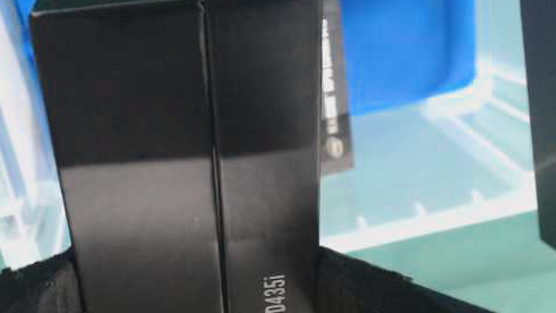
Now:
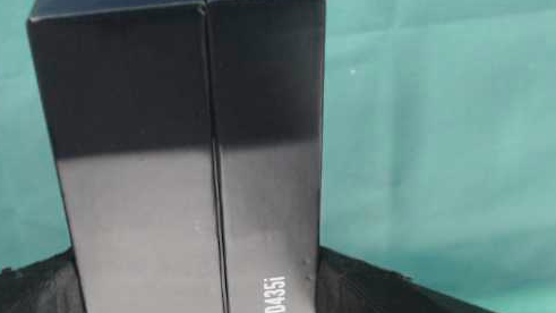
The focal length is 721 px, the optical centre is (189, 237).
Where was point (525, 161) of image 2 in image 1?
out of view
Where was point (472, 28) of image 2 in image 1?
hidden
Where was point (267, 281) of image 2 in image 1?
moved
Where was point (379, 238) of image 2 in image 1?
out of view
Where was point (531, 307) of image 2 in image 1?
out of view
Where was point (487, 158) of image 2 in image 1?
out of view
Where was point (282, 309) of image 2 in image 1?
moved
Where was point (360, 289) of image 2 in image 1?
on the gripper
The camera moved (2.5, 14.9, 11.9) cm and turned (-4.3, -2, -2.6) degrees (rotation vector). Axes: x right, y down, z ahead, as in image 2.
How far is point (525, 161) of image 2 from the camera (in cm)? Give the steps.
In image 1: out of view, so can't triangulate
Depth by eye ≈ 49.7 cm
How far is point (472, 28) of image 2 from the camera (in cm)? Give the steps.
In image 1: hidden, so can't triangulate
Depth by eye ≈ 44.8 cm
